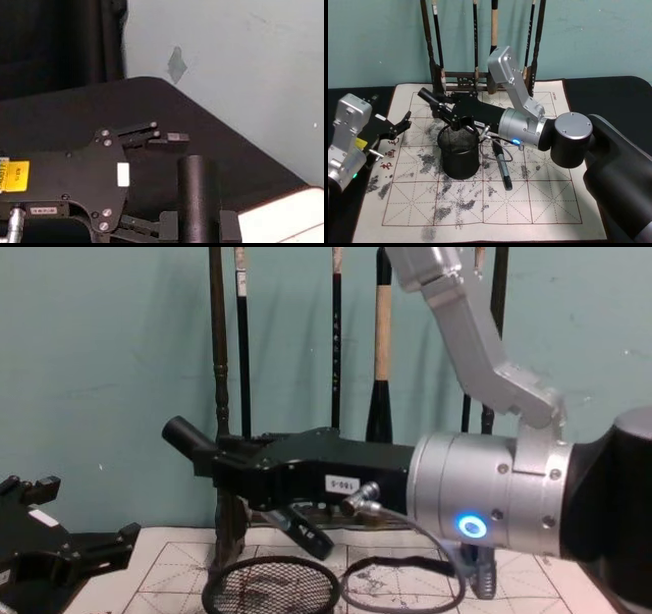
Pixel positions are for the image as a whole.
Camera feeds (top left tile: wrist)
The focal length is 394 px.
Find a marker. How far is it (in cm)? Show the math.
Location: (197, 204)
Edges: (178, 229), (219, 229)
Size in pixels = 219 - 178 = 41 px
Real size: about 1.7 cm
Distance from the camera = focal length * real size / size in pixels = 394 * 1.7 / 41 = 16.3 cm
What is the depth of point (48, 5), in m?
0.83
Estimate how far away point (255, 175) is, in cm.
50.8
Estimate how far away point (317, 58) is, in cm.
45.9
